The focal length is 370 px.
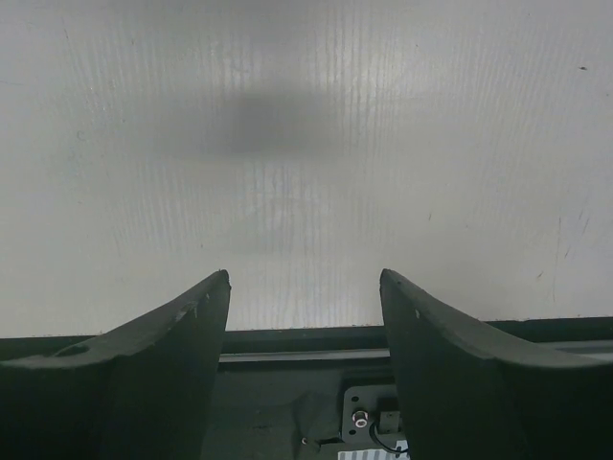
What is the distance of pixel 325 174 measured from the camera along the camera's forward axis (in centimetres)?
23.2

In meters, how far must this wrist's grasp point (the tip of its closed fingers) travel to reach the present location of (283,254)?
0.105

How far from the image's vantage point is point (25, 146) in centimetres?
21.4

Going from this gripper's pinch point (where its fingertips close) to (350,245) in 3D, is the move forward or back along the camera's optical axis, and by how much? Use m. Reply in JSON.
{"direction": "forward", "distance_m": 0.104}

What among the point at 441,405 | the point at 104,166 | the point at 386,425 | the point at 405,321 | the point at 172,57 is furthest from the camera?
the point at 386,425

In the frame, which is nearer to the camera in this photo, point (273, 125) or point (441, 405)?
point (441, 405)

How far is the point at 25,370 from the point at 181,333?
0.051 meters

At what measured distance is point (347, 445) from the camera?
12.85 inches

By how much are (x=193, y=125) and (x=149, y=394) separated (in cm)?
17.3

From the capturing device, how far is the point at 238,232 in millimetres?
245

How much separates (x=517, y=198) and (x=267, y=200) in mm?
165

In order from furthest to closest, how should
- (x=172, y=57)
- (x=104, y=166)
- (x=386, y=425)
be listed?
(x=386, y=425)
(x=104, y=166)
(x=172, y=57)

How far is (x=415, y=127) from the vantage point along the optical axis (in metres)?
0.223

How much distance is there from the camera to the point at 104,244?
24.3cm

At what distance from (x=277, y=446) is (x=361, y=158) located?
0.851 ft

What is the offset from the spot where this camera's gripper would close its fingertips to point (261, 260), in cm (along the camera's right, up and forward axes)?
(-3.0, 0.1, 10.5)

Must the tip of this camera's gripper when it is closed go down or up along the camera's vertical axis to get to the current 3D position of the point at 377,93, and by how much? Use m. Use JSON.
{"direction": "up", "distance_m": 0.099}

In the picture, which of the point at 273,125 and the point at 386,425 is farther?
the point at 386,425

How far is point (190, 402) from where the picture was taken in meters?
0.100

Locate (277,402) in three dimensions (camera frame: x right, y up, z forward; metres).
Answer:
(-0.025, -0.138, 0.308)

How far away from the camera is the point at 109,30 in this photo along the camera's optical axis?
7.58 inches

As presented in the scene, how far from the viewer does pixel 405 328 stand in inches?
4.47

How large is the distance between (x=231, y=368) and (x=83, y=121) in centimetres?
20.1

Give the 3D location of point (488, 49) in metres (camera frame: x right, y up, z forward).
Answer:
(0.101, 0.104, 0.207)

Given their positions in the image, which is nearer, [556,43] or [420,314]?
[420,314]

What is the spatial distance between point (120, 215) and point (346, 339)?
183mm

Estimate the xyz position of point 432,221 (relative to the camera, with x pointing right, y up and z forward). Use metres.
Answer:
(0.084, 0.009, 0.250)
